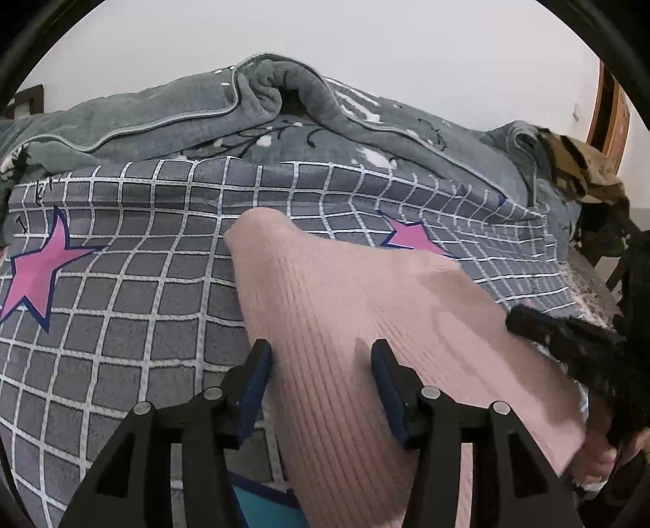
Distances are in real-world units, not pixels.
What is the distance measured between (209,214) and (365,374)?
0.828 feet

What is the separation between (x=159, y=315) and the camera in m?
0.159

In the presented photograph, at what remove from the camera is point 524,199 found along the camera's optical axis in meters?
0.416

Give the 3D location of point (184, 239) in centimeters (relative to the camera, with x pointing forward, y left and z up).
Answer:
(23.2, 14.4, 4.5)

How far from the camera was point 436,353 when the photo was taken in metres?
0.136

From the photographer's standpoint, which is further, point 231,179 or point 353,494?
point 231,179

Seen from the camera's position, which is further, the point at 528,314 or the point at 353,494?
the point at 528,314

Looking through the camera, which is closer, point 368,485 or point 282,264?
point 368,485

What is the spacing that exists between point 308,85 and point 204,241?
0.811 ft

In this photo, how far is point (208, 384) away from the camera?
0.134 m

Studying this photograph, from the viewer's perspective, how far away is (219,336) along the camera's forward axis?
6.43 inches

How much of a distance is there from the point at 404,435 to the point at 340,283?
11.1cm

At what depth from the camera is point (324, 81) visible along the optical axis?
10.74 inches

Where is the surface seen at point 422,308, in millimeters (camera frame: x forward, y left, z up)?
(171, -73, -19)

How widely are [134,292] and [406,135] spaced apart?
41.8 cm

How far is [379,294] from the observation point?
172 millimetres

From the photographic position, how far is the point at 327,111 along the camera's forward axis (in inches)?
11.50

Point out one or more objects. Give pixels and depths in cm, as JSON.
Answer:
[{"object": "crumpled grey blanket", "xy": [284, 117], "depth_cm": 29.7}, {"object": "grey checked bed cover", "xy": [122, 325], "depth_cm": 14.1}, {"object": "pink ribbed knit garment", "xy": [358, 325], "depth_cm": 13.5}]
